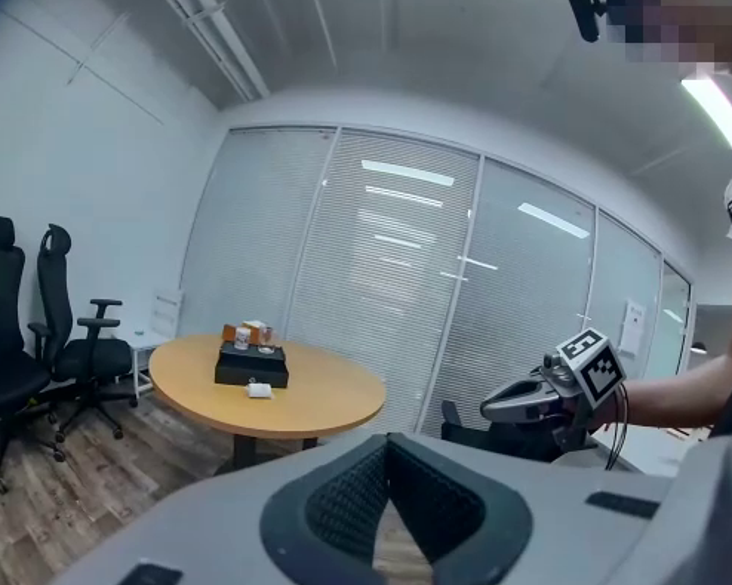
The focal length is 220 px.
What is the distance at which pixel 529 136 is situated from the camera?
140.3 cm

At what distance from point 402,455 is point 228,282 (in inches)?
72.18

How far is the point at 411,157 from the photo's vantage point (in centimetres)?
148.9

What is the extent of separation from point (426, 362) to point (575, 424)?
122.8cm

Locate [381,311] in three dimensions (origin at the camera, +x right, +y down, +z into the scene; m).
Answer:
(0.099, 0.123, 1.427)

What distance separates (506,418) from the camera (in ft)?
0.748

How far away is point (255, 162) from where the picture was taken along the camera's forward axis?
5.356ft

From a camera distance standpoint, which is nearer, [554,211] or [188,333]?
[554,211]

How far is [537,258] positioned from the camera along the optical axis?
1333mm

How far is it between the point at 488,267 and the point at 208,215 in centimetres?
218.4

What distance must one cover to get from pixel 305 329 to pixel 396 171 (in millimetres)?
1266

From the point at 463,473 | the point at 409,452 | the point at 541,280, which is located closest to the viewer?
the point at 463,473

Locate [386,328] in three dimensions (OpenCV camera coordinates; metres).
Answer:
(0.128, 0.228, 1.416)

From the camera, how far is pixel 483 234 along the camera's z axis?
1.387 meters

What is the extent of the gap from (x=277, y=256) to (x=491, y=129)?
190.7 centimetres

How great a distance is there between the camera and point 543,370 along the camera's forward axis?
0.851ft

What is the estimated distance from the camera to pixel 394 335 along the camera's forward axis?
55.32 inches

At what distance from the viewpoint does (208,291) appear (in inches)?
62.54

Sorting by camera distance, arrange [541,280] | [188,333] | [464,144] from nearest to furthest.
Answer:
[541,280]
[464,144]
[188,333]

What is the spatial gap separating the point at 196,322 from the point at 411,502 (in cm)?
206.9

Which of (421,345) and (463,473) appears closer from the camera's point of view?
(463,473)

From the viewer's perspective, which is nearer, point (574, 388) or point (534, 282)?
point (574, 388)

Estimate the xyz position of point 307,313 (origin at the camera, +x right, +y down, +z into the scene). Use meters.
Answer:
(-0.395, 0.136, 1.482)
